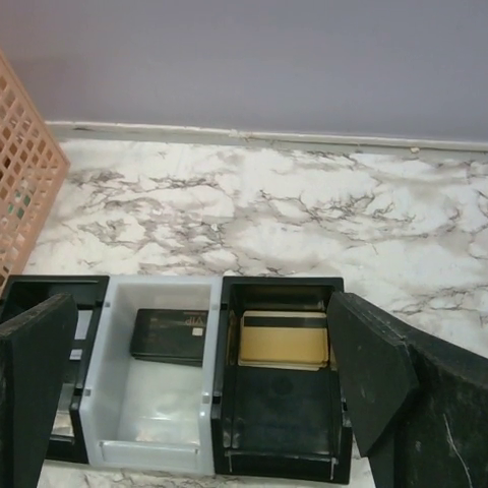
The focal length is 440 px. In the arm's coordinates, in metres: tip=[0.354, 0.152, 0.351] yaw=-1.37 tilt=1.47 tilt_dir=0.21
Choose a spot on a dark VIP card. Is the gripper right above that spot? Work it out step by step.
Dark VIP card: at (167, 341)
Going straight down, the gripper lands at: (259, 449)
Gap right in the image ≈ -0.097 m
Gap up in the image ≈ 0.119 m
Image right, in the arm's axes = (cos(yaw), sin(yaw)) = (cos(-1.37), sin(-1.37)) = (0.199, -0.980)
Image up, in the arm's axes = (-sin(yaw), cos(yaw)) = (0.980, 0.199)
Move = gap right × image right + gap up × image up = -0.097 × (0.199, -0.980) + 0.119 × (0.980, 0.199) = (0.097, 0.119) m
Target = tip + move = (0.354, 0.152) + (0.097, 0.119) = (0.451, 0.271) m
Distance to move = √(0.097² + 0.119²) = 0.154 m
Lined up (within 0.02 m)? 0.154 ≥ 0.02, so no
